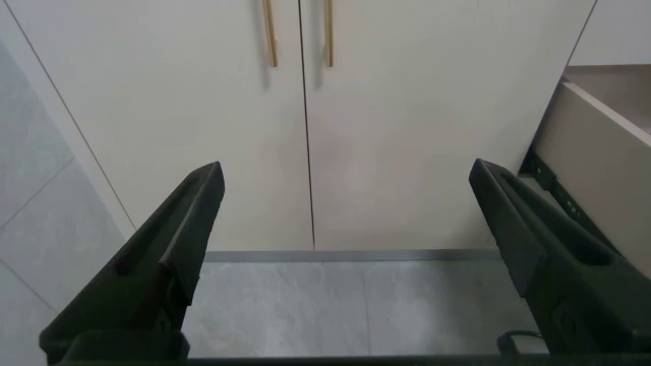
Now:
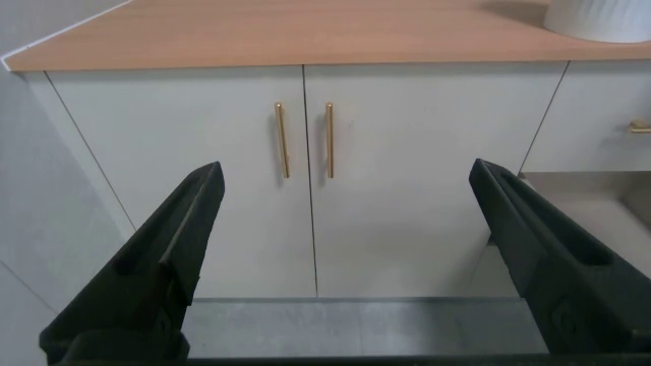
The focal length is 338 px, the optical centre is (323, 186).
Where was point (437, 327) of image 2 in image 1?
[453, 287]
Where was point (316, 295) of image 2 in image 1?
[314, 248]
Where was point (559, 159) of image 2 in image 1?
[617, 43]
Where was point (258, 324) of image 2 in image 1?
[248, 285]
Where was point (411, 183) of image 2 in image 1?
[428, 81]
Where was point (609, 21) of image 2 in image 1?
out of view
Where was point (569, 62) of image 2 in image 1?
out of view
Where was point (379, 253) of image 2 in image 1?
[388, 187]
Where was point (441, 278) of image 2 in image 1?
[460, 222]
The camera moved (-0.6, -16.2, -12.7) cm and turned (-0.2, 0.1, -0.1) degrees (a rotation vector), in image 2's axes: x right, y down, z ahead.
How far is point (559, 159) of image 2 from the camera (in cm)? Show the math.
Match in image 1: (617, 43)
Lens distortion: small
Corrected for the turn = (617, 43) rotated by (0.2, -0.1, 0.1) degrees = (617, 42)
Disparity in y = 42 - 159 = -117 px
Pixels from centre = 42 - 186 = -144 px
Depth = (focal length × move down - pixels from centre × move ahead) / disparity = (338 × (-16.2) - (-144) × (-12.7)) / (-117) = (-5475.6 - 1828.8) / (-117) = -7304.4 / (-117) = 62.4 cm
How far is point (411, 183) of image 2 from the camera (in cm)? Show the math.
Match in image 1: (428, 81)
Lens distortion: small
Corrected for the turn = (428, 81) rotated by (0.2, -0.1, 0.1) degrees = (428, 80)
Disparity in y = 80 - 183 = -103 px
Pixels from centre = 80 - 186 = -106 px
Depth = (focal length × move down - pixels from centre × move ahead) / disparity = (338 × (-16.2) - (-106) × (-12.7)) / (-103) = (-5475.6 - 1346.2) / (-103) = -6821.8 / (-103) = 66.2 cm
